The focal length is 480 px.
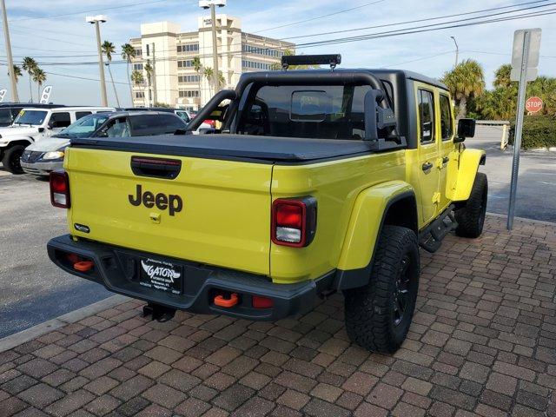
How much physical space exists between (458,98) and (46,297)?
4847 cm

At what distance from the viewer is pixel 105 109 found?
44.7ft

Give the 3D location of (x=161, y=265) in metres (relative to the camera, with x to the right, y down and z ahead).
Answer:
(-0.73, 0.35, 3.01)

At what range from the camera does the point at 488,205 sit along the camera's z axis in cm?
940

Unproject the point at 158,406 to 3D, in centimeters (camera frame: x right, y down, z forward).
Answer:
(-72, 119, 291)

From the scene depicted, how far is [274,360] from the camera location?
345 centimetres

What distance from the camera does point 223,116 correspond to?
4.95 meters

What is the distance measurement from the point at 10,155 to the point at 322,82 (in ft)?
38.3

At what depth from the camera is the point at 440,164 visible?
489 cm

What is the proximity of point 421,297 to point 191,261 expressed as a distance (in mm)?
2597

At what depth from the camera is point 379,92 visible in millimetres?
3574

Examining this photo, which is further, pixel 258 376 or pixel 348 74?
pixel 348 74

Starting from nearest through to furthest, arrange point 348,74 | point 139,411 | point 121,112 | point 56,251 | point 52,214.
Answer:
1. point 139,411
2. point 56,251
3. point 348,74
4. point 52,214
5. point 121,112

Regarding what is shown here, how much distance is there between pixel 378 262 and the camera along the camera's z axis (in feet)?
10.7

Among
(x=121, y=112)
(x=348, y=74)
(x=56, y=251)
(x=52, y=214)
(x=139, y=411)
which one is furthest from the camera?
(x=121, y=112)

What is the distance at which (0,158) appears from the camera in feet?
44.0

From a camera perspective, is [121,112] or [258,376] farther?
[121,112]

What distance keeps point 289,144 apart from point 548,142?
886 inches

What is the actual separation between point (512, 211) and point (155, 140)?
226 inches

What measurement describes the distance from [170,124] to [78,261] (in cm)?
934

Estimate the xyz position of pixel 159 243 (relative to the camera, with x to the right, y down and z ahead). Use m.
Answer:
(-0.73, 0.22, 2.98)

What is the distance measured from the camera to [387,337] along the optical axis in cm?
331

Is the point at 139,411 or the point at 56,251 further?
the point at 56,251
